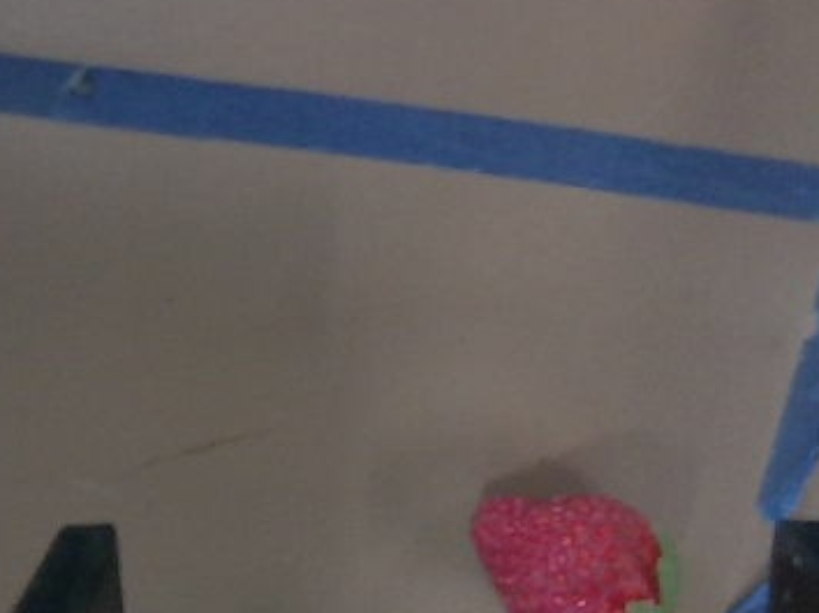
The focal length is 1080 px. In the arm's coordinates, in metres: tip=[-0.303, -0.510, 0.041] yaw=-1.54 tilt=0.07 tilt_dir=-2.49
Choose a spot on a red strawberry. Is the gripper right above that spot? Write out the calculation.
Red strawberry: at (567, 558)
Spot straight below the gripper: (420, 445)
Error right in the picture ≈ 0.024 m
Error up in the picture ≈ -0.013 m
Picture right, in the arm's axes = (cos(yaw), sin(yaw)) = (cos(-1.54), sin(-1.54)) = (0.031, -1.000)
Picture up, in the arm's axes = (-sin(yaw), cos(yaw)) = (1.000, 0.031)
Move = error right × picture right + error up × picture up = 0.024 × (0.031, -1.000) + (-0.013) × (1.000, 0.031) = (-0.012, -0.024) m
New position = tip + move = (-0.303, -0.510) + (-0.012, -0.024) = (-0.315, -0.534) m
Length of the move = √((-0.012)² + (-0.024)²) = 0.027 m
Lined up (within 0.02 m)? 0.027 ≥ 0.02, so no
